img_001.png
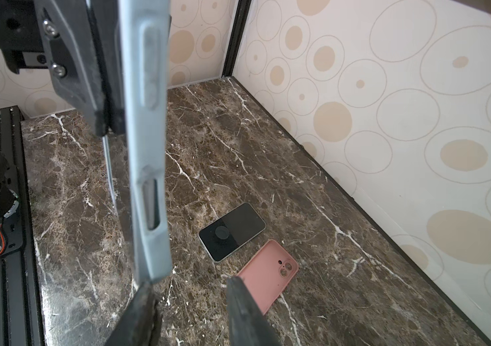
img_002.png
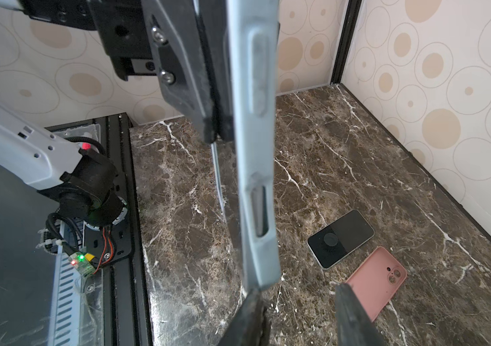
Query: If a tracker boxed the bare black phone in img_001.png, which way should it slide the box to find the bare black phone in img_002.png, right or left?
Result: Right.
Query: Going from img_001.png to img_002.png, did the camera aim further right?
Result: No.
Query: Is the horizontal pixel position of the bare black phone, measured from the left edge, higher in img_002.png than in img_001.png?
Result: Yes.
